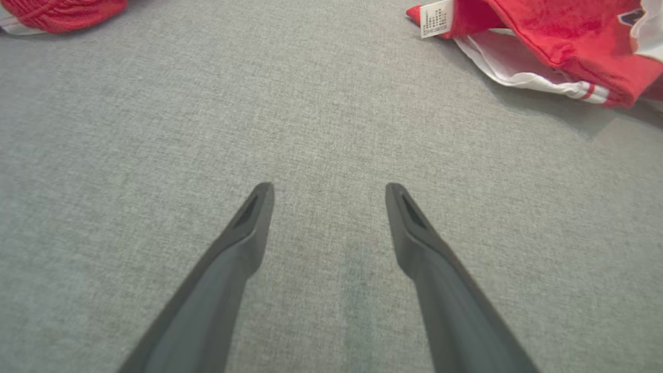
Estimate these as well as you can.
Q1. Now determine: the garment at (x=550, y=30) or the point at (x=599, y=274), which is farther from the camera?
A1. the garment at (x=550, y=30)

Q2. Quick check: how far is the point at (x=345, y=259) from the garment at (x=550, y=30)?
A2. about 0.231 m

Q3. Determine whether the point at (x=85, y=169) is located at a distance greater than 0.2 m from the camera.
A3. no

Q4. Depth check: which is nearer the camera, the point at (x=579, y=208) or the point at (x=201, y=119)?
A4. the point at (x=201, y=119)

